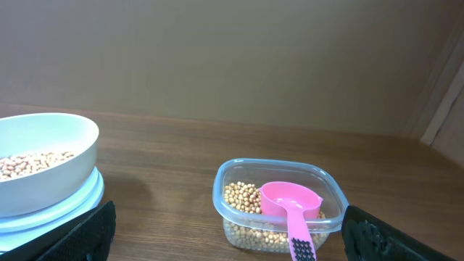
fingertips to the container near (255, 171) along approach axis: 21.7 cm
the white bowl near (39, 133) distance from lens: 34.6 cm
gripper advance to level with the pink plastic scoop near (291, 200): 17.9 cm
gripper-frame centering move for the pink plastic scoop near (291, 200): right 8.2 cm, down 14.8 cm
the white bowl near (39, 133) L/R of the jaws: left
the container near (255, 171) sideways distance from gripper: right 3.7 cm
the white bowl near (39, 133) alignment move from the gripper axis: left 28.4 cm, down 7.6 cm
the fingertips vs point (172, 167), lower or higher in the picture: lower
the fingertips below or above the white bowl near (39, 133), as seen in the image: below
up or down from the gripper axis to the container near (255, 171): down
